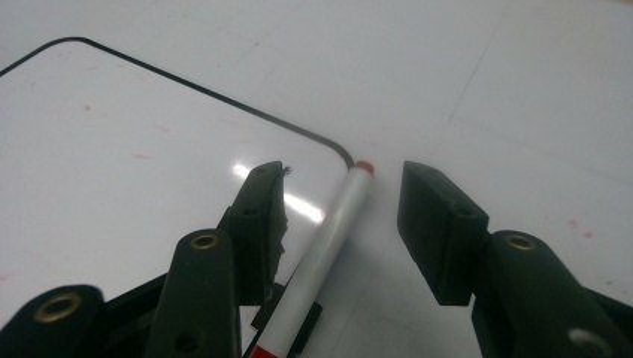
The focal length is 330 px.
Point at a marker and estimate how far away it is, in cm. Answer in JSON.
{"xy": [279, 331], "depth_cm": 10.2}
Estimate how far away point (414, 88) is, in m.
0.17
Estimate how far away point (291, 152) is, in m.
0.15
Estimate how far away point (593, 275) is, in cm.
12.0
